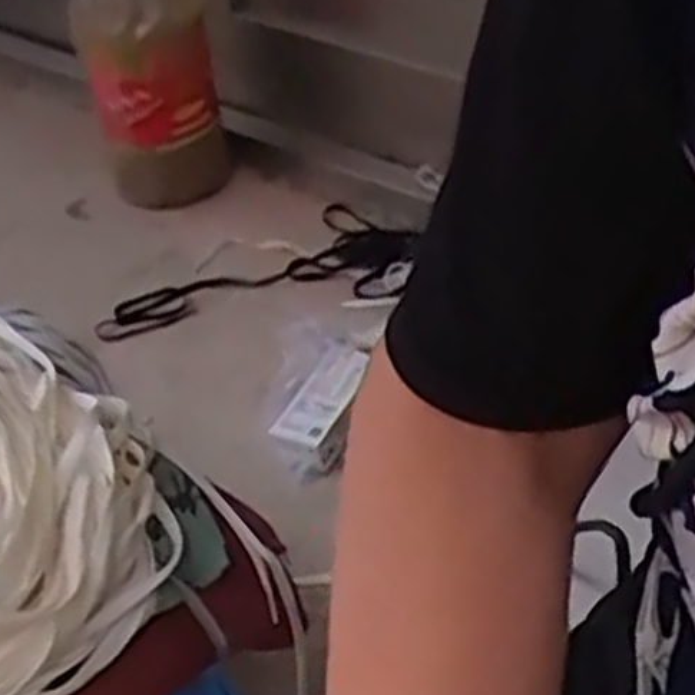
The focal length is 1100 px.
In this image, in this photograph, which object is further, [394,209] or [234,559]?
[394,209]

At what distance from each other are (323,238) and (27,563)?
3.281 ft

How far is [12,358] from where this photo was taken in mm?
634

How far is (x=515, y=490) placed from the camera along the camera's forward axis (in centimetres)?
32.3

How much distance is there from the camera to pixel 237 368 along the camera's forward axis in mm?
1146

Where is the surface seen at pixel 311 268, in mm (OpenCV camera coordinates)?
(-42, -90, 1277)

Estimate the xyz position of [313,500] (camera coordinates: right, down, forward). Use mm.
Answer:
(-32, 143, 1017)

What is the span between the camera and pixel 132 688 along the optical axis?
0.531 metres

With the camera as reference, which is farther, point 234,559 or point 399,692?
point 234,559

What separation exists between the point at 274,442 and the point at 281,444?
0.045 metres

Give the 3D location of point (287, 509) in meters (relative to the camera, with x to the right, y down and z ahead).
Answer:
(-0.056, 0.150, 1.004)

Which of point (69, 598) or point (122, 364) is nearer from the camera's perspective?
point (69, 598)

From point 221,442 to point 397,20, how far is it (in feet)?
1.688

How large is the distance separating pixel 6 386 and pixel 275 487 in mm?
419

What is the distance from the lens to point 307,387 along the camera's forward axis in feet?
3.420

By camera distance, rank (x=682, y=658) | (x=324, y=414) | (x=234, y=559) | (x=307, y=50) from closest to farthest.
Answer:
(x=682, y=658), (x=234, y=559), (x=324, y=414), (x=307, y=50)

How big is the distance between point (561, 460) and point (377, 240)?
3.122ft

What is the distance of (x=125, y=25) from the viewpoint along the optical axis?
1234 mm

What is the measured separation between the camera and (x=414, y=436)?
0.331m

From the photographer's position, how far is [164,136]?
52.75 inches

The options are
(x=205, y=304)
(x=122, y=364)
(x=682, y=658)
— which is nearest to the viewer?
(x=682, y=658)

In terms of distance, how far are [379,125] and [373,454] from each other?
1236 mm

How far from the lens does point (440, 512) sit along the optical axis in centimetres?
31.6
